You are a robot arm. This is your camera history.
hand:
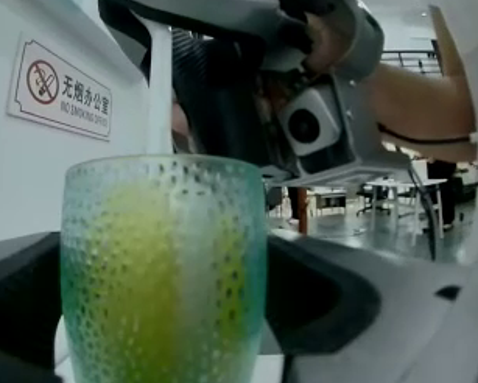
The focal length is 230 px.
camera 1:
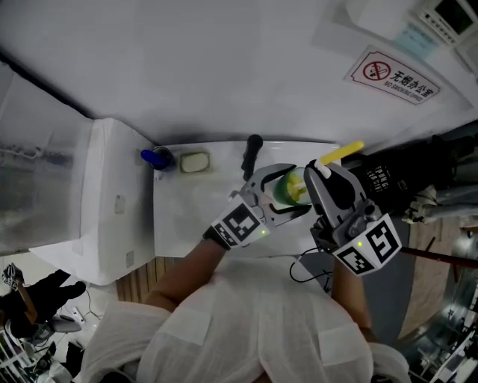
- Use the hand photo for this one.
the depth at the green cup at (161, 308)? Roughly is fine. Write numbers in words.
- three inches
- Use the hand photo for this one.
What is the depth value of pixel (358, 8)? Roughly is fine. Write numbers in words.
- four inches
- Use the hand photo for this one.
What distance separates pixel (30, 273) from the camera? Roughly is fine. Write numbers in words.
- two inches
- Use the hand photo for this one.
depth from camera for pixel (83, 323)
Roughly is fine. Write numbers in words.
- three inches
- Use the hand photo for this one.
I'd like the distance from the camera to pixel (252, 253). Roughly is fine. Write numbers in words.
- three inches
